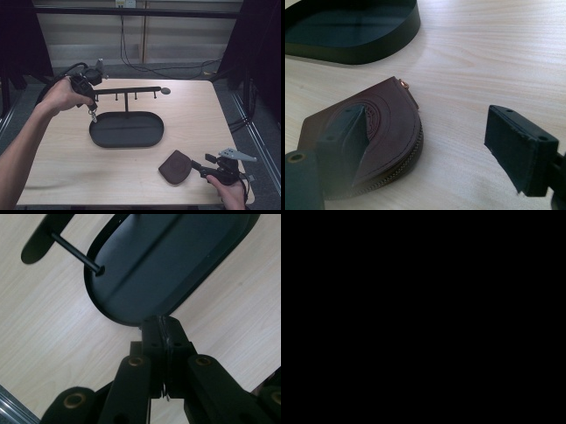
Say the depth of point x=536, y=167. Around 0.069 metres
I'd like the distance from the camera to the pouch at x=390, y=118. Around 0.150 metres
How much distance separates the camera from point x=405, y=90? Around 0.168 metres
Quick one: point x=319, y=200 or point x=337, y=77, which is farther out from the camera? Point x=337, y=77
